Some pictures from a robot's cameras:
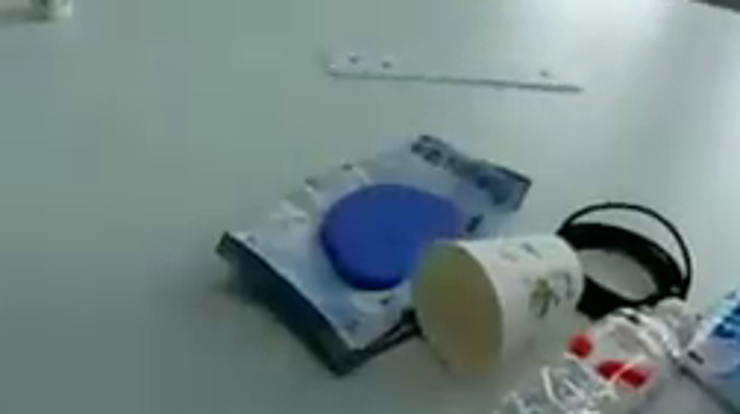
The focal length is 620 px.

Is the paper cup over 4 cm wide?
yes
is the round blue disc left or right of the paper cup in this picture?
left
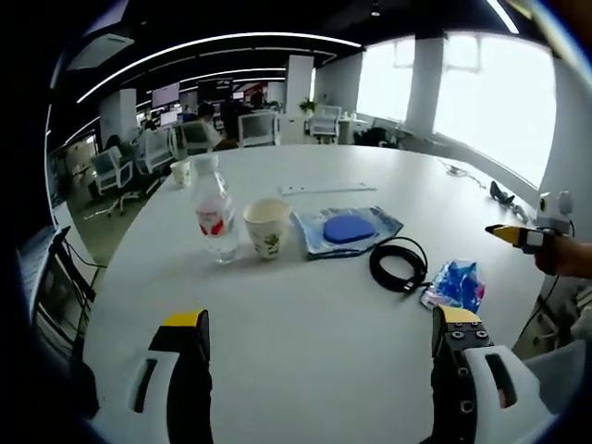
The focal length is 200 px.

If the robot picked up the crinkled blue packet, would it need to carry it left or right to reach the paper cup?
left
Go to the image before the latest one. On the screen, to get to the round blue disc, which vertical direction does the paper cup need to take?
up
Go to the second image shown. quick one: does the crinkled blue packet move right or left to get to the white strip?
left
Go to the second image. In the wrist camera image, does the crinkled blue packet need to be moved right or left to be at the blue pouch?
left
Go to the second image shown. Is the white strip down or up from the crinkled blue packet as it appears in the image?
up
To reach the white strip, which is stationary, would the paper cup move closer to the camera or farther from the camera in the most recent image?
farther
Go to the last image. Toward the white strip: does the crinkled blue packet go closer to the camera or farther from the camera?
farther
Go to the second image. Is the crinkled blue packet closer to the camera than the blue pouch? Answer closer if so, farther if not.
closer
